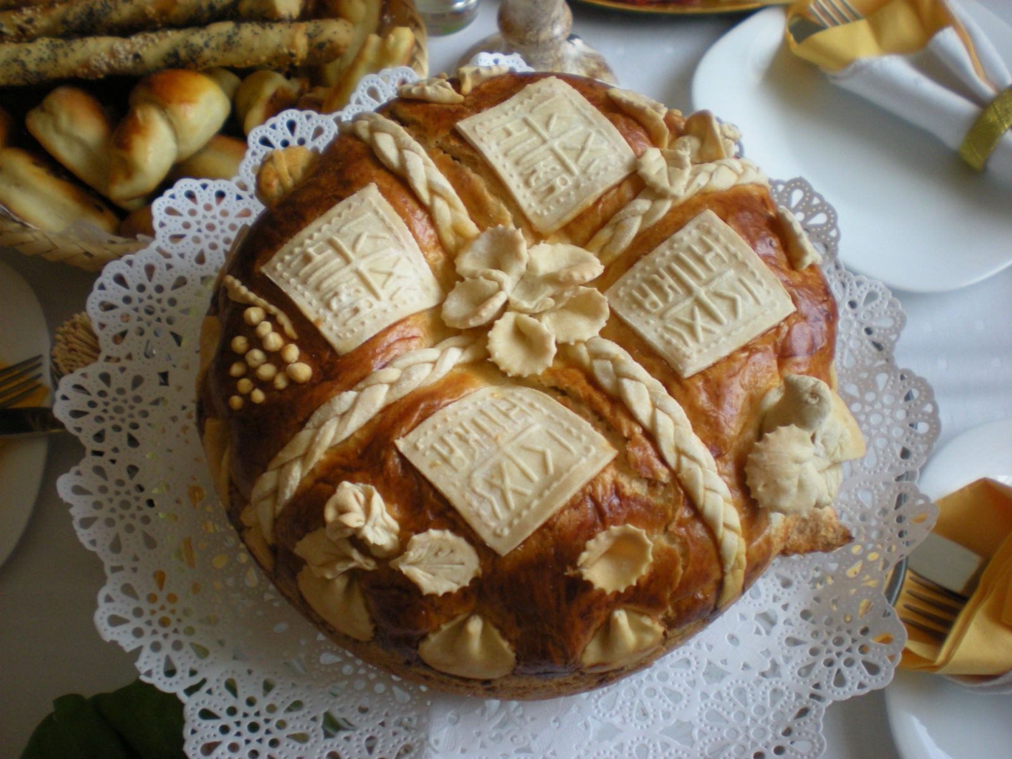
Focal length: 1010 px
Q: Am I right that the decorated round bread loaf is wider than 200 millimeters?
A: yes
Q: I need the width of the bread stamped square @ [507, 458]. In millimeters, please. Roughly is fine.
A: 69
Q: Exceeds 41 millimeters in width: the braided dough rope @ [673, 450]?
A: no
